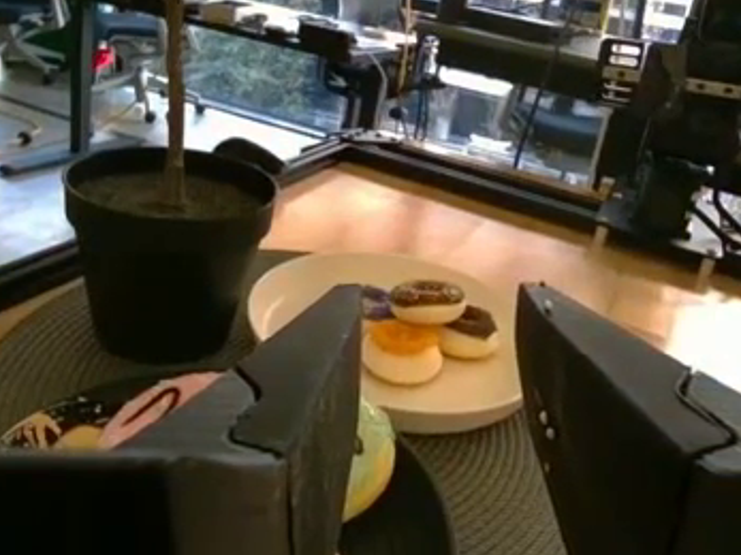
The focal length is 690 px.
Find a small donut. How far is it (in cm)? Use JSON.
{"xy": [428, 299], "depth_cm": 43.5}
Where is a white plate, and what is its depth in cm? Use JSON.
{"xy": [438, 415], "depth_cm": 36.1}
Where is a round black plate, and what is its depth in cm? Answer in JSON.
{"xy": [400, 536], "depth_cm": 28.8}
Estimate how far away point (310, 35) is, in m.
2.447
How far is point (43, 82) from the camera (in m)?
5.149
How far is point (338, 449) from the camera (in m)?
0.082
